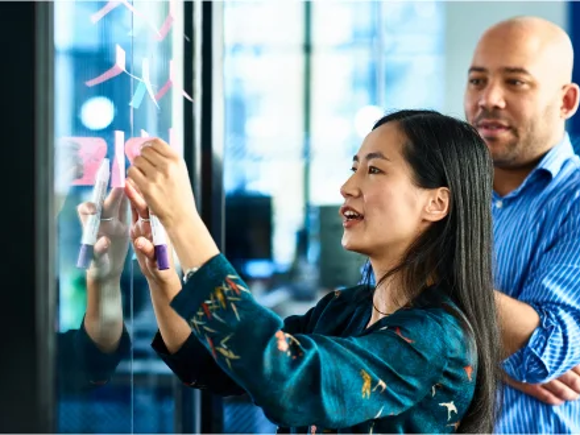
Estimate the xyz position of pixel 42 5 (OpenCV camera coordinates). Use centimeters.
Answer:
(-20, -17, 76)

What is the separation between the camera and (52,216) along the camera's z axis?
782mm

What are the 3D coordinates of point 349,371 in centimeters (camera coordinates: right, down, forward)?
(6, 16, 101)

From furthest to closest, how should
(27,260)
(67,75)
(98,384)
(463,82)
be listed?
1. (463,82)
2. (98,384)
3. (67,75)
4. (27,260)

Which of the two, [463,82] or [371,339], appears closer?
[371,339]

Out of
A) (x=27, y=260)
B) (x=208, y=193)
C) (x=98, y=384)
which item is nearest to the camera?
(x=27, y=260)

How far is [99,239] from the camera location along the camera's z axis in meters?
1.15

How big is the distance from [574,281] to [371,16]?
7321mm

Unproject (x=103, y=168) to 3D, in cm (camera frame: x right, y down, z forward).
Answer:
(-23, -6, 115)

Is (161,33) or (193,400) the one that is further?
(193,400)

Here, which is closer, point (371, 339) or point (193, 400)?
point (371, 339)

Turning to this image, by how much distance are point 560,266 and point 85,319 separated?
2.69 ft

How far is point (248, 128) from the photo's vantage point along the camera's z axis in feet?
27.5

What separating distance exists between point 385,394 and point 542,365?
55 centimetres

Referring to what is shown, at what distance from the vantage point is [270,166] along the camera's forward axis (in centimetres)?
819

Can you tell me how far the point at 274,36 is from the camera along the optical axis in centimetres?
835

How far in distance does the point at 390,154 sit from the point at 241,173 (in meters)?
7.16

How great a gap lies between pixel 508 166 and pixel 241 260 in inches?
204

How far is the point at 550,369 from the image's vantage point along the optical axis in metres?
1.51

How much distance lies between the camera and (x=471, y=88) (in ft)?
5.96

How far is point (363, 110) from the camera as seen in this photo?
27.0ft

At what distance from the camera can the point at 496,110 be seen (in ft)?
5.73

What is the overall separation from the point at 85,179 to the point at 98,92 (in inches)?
4.7
